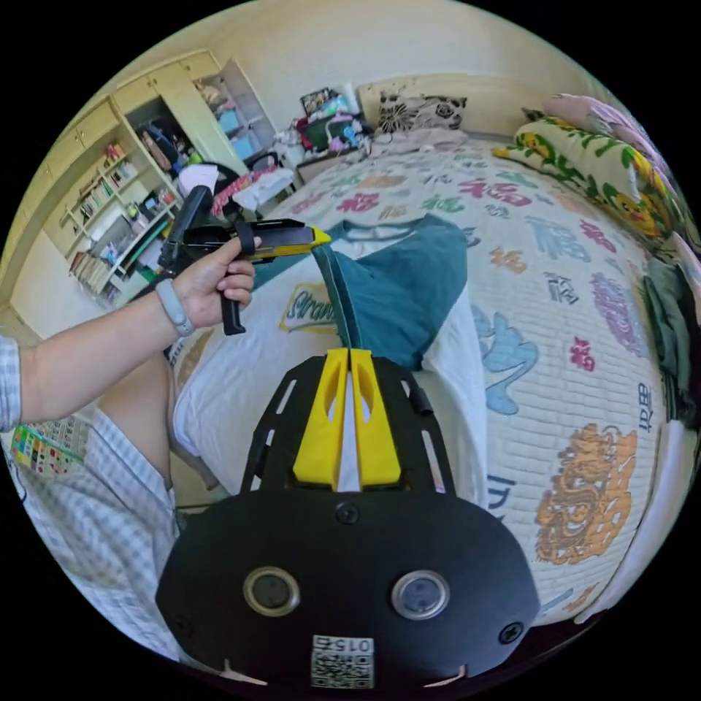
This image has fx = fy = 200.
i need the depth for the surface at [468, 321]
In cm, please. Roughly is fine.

The camera is 23 centimeters from the surface at [468, 321].

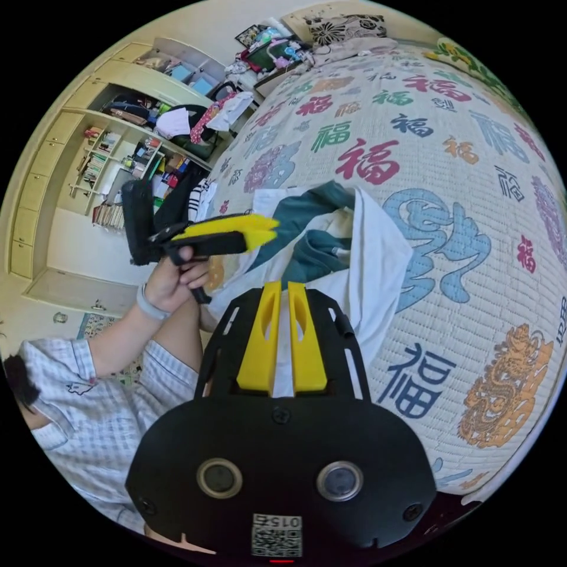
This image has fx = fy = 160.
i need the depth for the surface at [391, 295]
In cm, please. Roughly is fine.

The camera is 18 centimeters from the surface at [391, 295].

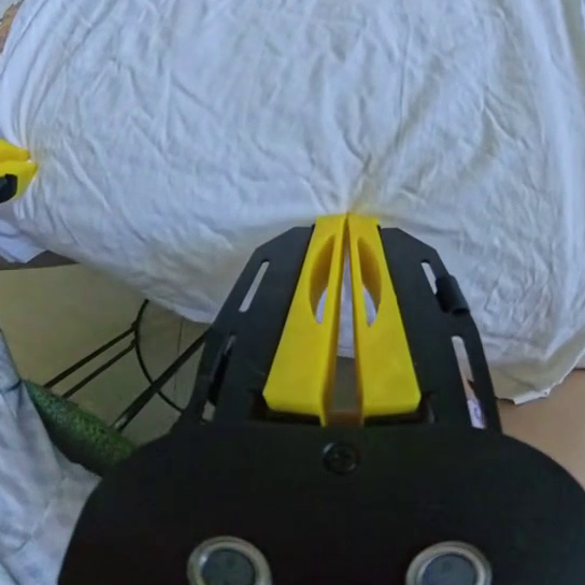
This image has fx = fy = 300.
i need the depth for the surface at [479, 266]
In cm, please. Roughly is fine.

The camera is 16 centimeters from the surface at [479, 266].

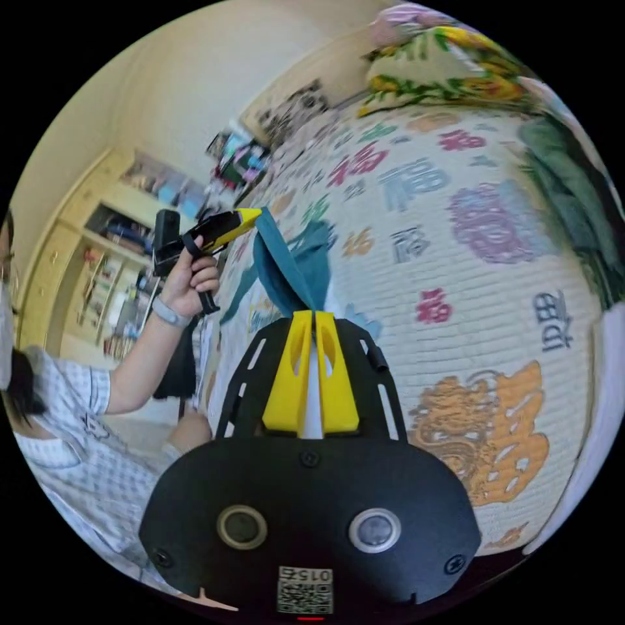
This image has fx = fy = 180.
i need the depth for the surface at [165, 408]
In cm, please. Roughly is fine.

The camera is 215 centimeters from the surface at [165, 408].

